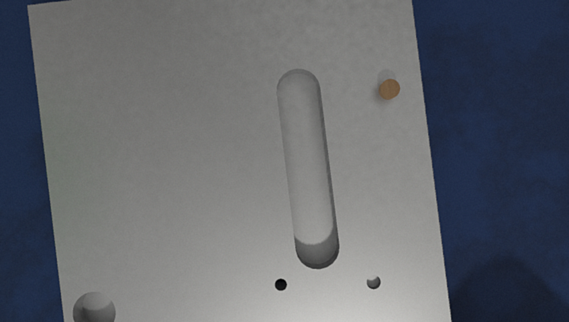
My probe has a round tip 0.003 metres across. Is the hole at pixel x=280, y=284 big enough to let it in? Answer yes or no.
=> Yes
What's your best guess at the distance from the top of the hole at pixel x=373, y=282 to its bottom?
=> Approx. 0.005 metres
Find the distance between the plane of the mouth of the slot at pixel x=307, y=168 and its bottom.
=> Approx. 0.014 metres
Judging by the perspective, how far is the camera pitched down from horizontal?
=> Approx. 89 deg
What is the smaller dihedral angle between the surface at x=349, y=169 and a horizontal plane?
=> Approx. 0 deg
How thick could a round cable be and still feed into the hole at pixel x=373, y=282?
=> Approx. 0.007 metres
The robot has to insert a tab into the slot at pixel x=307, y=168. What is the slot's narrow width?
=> Approx. 0.022 metres
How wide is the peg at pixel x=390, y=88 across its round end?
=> Approx. 0.009 metres
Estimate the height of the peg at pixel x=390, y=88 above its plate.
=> Approx. 0.007 metres
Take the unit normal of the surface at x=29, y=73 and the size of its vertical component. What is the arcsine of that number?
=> Approx. 90 deg
